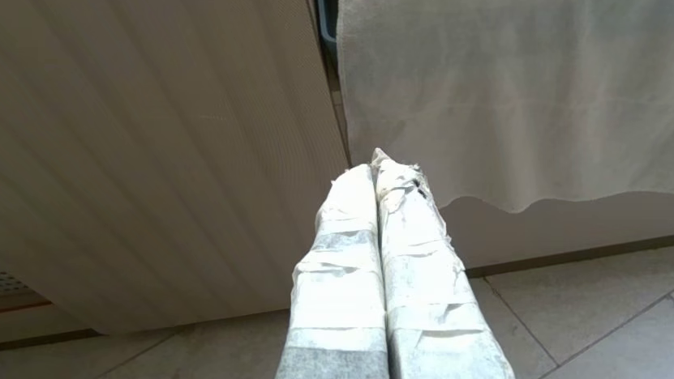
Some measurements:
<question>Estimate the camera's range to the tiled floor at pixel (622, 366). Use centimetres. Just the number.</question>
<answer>62.5</answer>
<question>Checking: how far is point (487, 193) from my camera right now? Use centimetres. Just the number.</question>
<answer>52.5</answer>
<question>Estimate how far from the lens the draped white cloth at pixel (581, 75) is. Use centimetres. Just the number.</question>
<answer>41.4</answer>
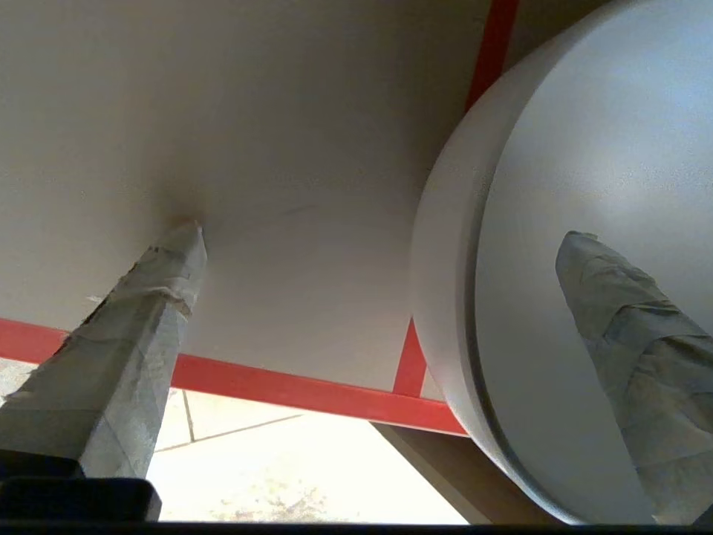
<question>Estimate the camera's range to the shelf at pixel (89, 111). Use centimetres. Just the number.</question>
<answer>11.0</answer>
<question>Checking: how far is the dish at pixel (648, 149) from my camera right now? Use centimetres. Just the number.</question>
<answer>12.7</answer>
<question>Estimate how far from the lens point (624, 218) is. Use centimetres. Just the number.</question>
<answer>13.8</answer>
